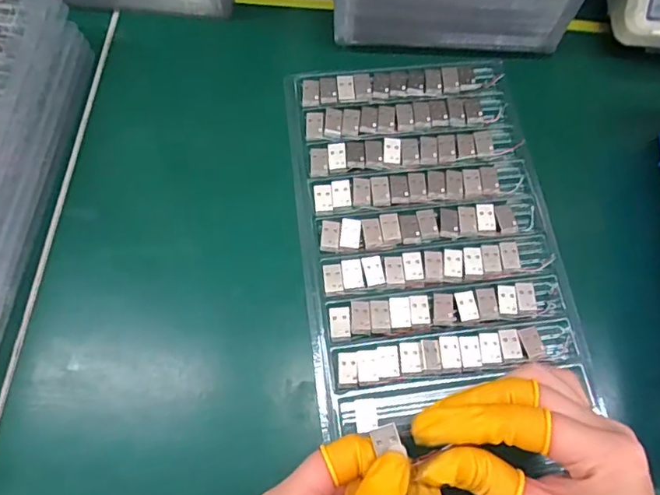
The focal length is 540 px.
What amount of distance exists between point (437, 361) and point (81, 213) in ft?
0.80

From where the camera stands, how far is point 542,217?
354mm

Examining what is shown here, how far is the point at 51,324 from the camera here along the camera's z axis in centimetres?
32.9

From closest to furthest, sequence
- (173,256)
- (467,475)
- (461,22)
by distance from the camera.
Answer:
(467,475) → (173,256) → (461,22)

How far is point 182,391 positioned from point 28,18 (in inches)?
9.84

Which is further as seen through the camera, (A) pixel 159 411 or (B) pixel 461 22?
(B) pixel 461 22

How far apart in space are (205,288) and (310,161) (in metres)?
0.11

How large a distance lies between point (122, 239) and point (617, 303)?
1.114 ft

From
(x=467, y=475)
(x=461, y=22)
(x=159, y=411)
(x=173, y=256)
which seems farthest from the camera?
(x=461, y=22)

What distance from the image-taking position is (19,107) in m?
0.34

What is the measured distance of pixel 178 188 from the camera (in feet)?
1.19

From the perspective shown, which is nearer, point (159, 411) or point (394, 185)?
point (159, 411)

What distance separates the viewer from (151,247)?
1.135 feet

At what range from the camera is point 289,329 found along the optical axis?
329 mm

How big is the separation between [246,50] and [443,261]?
21.6cm

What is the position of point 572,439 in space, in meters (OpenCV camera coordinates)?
(0.098, 0.077, 0.211)

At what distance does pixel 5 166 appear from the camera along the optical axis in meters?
0.33

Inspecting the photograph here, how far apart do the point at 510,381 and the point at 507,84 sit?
0.24 meters

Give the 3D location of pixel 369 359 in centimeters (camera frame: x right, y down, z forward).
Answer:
(2.3, 6.6, 31.5)

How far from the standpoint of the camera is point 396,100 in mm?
382

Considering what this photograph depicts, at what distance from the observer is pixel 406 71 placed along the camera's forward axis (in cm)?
38.9

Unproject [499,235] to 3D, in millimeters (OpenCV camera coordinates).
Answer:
(111, -8, 345)
